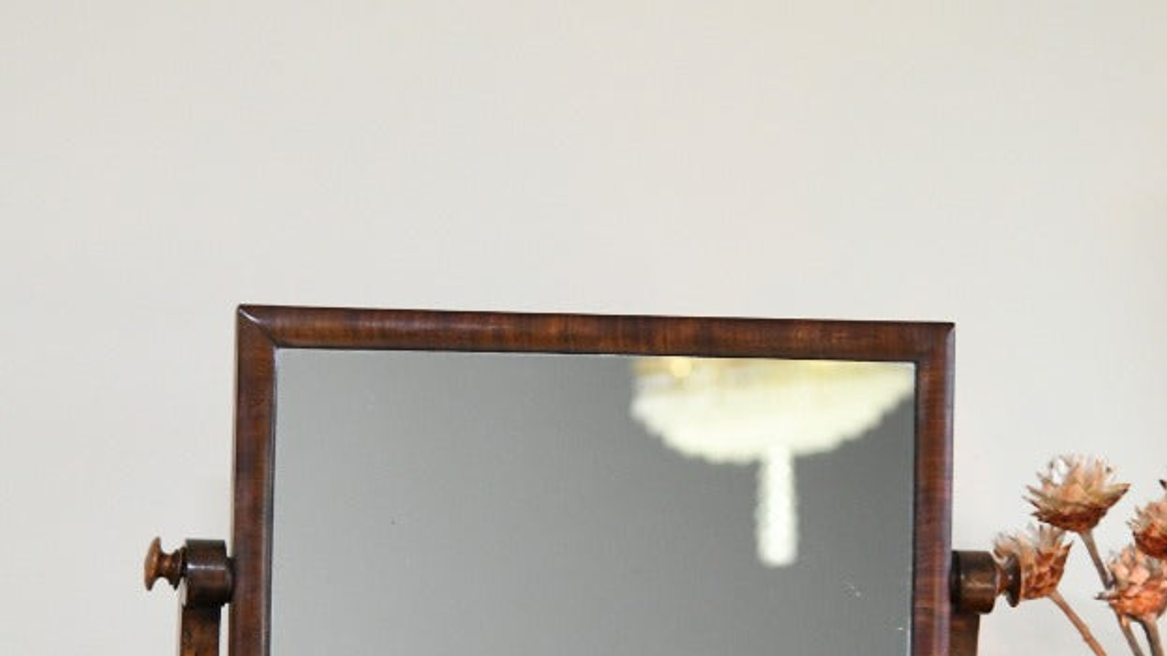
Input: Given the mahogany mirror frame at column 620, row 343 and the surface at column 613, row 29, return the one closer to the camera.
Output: Pretty sure it's the mahogany mirror frame at column 620, row 343.
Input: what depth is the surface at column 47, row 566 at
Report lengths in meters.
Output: Around 2.13 m.
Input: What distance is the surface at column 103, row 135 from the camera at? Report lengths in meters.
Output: 2.12 m from the camera.
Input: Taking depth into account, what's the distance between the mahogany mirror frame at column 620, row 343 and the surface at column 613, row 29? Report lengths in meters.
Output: Close to 0.38 m.
